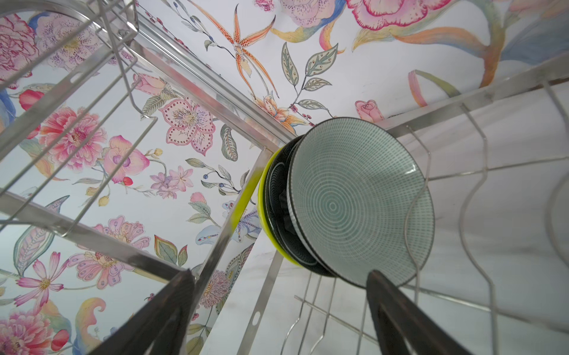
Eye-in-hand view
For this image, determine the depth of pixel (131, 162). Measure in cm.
Approx. 48.9 cm.
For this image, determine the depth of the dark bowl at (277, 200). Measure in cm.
Approx. 15.5 cm.
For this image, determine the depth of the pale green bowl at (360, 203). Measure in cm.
Approx. 16.9 cm.
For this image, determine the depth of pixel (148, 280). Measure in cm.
Approx. 49.1 cm.
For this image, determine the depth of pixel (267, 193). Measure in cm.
Approx. 15.5 cm.
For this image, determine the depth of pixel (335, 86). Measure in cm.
Approx. 36.9 cm.
